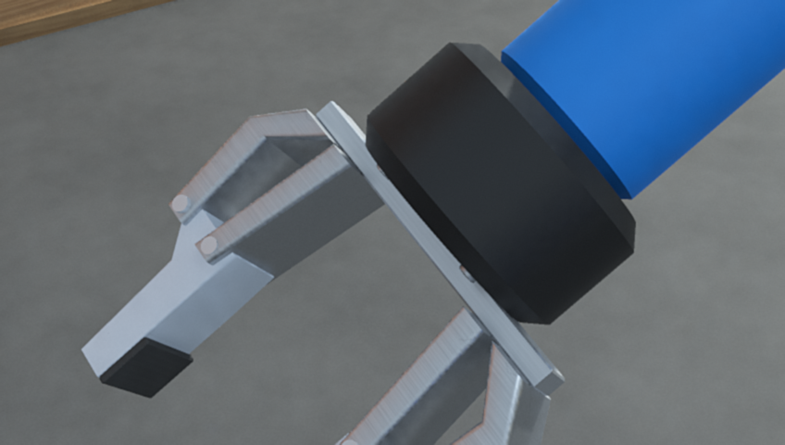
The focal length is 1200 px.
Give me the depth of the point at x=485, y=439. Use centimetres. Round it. 26 cm
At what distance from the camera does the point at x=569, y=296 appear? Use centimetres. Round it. 27 cm
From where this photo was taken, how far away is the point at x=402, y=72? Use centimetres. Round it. 66 cm
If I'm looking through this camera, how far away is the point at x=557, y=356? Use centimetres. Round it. 46 cm
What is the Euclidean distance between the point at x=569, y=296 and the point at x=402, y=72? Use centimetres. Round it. 40 cm
